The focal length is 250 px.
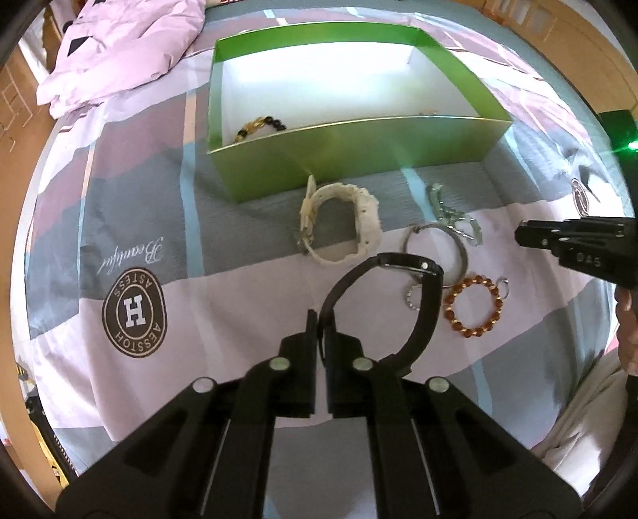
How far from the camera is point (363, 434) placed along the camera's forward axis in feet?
0.49

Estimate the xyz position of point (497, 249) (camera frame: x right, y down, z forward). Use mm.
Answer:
(176, -5, 194)

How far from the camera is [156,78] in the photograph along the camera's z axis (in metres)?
0.26

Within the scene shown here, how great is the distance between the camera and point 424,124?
155 mm

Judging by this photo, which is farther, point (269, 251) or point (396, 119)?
point (269, 251)

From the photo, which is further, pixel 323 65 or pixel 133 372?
pixel 323 65

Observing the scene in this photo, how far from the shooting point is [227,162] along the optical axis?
0.15m

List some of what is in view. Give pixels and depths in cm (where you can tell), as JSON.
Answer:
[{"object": "beaded bracelet", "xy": [260, 125]}, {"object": "green box", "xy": [351, 159], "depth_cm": 18.4}, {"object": "black watch", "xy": [403, 295], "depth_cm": 18.2}]

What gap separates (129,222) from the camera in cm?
19.5

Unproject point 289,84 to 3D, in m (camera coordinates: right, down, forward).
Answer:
(-0.036, -0.209, 0.248)

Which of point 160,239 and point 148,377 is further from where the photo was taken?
point 160,239

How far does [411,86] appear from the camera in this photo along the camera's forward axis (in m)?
0.26

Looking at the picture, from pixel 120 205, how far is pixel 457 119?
0.34m

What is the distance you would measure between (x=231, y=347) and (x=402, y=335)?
13.1 cm

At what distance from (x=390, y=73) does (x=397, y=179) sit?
19.1 centimetres

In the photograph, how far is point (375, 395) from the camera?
0.06 metres

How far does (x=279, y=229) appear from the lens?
196 mm

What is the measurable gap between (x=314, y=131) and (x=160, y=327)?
192mm
